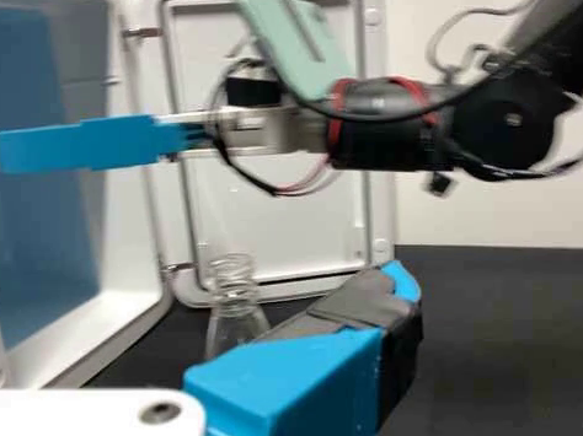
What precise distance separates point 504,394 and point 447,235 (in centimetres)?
34.1

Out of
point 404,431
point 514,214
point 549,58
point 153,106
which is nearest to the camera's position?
point 549,58

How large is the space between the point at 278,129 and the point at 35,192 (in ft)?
1.138

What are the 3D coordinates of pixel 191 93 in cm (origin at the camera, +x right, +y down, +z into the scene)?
(-10.4, -12.9, 58.0)

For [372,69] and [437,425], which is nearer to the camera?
[437,425]

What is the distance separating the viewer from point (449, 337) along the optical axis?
1.722 ft

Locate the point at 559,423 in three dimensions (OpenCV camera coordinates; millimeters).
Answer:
(193, 148, 394)

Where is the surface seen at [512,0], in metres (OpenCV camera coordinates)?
(0.262, -0.258, 0.651)

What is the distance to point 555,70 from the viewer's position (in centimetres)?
27.8

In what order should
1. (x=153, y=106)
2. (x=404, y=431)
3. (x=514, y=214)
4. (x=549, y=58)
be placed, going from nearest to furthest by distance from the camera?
1. (x=549, y=58)
2. (x=404, y=431)
3. (x=153, y=106)
4. (x=514, y=214)

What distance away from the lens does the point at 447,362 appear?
1.580 feet

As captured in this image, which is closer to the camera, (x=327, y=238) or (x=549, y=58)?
(x=549, y=58)

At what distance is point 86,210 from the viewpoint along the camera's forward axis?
0.616 meters

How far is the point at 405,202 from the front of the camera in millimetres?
752

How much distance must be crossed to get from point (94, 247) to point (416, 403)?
392mm

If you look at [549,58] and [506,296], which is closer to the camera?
[549,58]

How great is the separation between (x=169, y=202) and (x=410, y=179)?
1.073 feet

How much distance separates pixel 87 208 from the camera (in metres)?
0.615

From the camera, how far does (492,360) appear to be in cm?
47.9

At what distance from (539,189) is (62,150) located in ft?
1.916

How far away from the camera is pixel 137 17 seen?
554 mm

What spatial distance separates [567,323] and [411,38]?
38.5 centimetres

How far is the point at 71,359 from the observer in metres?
0.497
